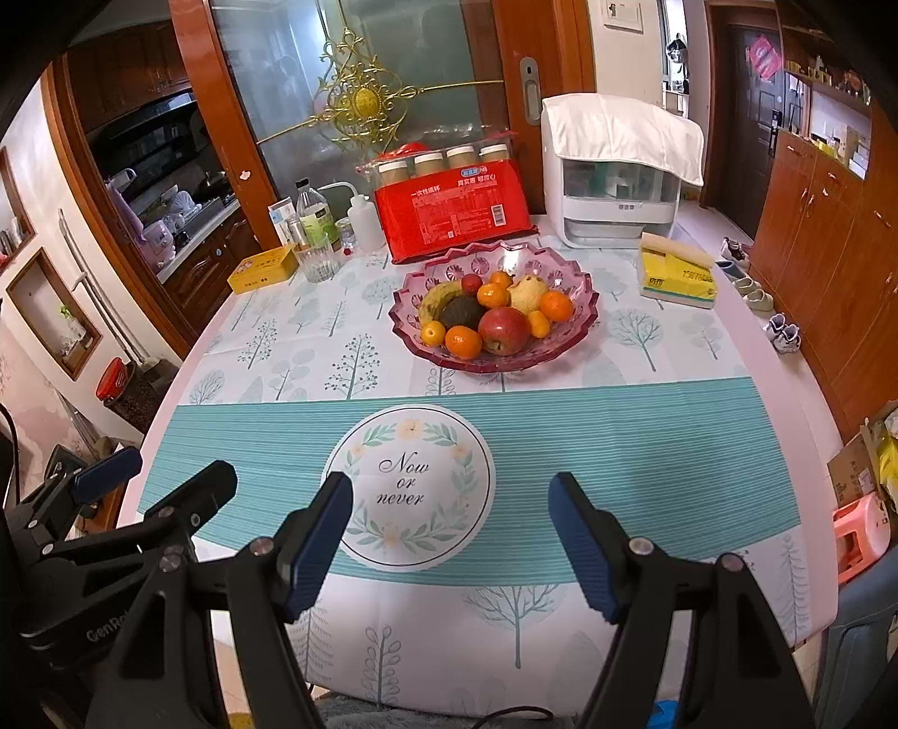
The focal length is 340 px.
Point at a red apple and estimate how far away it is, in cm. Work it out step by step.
Location: (503, 327)
Edges: (478, 331), (530, 331)
Size in the image = 530 - 478 = 52 px
Physical size: about 6.4 cm
Depth = focal length * physical size / size in the image = 340 * 6.4 / 52 = 41.8 cm
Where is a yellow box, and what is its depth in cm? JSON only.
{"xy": [269, 267], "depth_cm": 68.6}
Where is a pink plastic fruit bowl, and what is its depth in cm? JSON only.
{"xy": [519, 259], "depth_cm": 51.3}
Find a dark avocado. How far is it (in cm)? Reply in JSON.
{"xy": [463, 312], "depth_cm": 44.6}
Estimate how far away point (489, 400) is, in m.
0.420
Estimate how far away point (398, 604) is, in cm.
28.6
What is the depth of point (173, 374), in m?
1.289
